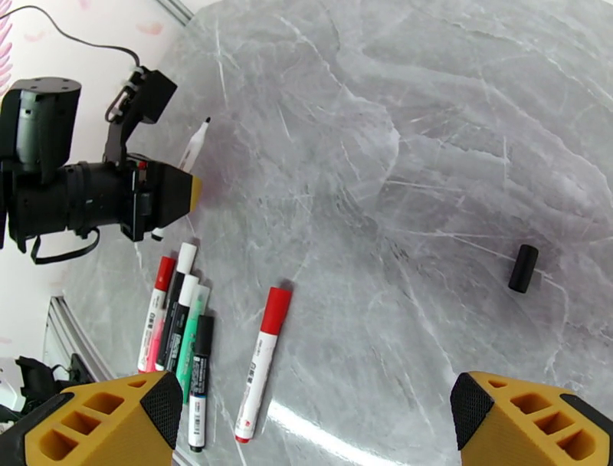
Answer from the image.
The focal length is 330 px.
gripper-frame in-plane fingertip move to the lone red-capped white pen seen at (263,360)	left 4.4 cm / down 11.9 cm
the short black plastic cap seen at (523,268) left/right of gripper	right
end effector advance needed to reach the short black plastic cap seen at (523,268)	9.5 cm
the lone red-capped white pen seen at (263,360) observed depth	24.7 cm
